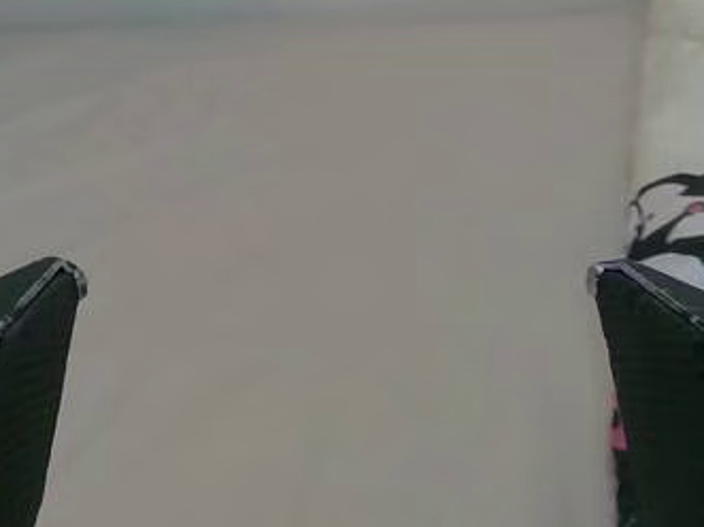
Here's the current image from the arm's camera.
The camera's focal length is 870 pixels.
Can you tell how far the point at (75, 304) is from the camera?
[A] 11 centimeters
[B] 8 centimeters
A
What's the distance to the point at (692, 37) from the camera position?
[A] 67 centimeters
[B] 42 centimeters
A
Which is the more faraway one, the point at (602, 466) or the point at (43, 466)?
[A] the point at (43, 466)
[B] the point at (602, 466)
B
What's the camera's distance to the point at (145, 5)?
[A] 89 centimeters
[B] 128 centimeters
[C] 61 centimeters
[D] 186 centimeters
A
